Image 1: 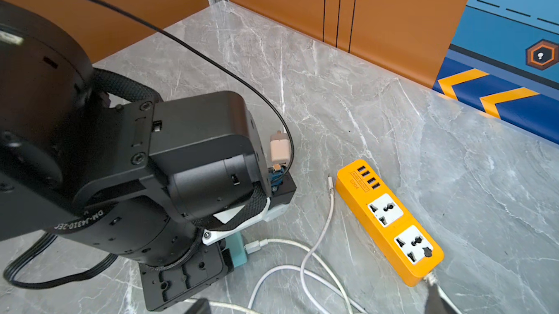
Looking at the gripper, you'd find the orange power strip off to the right in this shot.
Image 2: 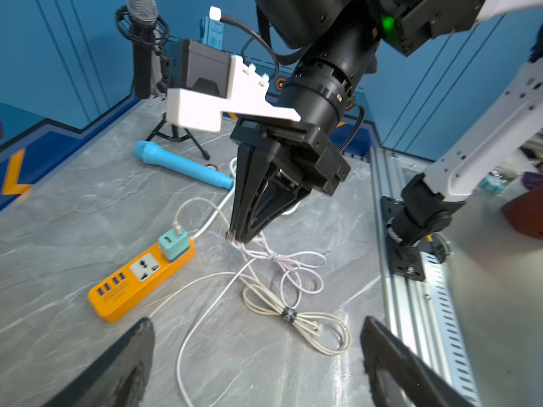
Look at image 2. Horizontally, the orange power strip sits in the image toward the left.
